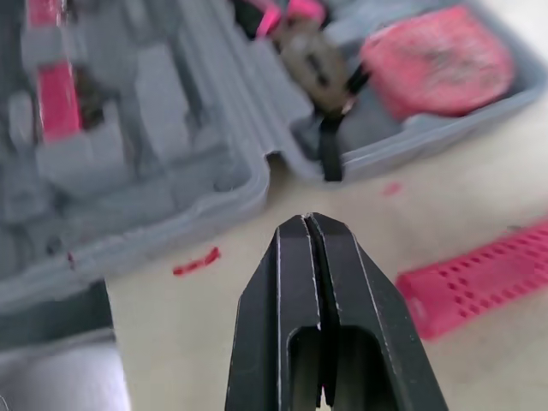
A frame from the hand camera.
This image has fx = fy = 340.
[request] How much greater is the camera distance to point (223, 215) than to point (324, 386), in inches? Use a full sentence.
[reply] Seen from the camera, point (223, 215) lies further off than point (324, 386) by about 2.1 in.
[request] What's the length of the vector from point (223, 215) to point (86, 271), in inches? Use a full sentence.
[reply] From point (223, 215) to point (86, 271) it is 2.0 in.
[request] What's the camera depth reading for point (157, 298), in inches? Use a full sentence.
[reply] Point (157, 298) appears at a camera distance of 4.9 in.
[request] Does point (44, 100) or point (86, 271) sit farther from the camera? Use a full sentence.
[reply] For point (44, 100) versus point (86, 271), the deeper object is point (44, 100).
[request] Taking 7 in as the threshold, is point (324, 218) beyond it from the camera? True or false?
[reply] False
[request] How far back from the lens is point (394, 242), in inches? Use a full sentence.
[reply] Seen from the camera, point (394, 242) lies at a depth of 5.0 in.
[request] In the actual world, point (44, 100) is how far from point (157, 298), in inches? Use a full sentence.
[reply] Point (44, 100) and point (157, 298) are 4.0 in apart.
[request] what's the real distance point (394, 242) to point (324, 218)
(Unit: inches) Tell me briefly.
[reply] Straight-line distance, point (394, 242) to point (324, 218): 2.1 in.
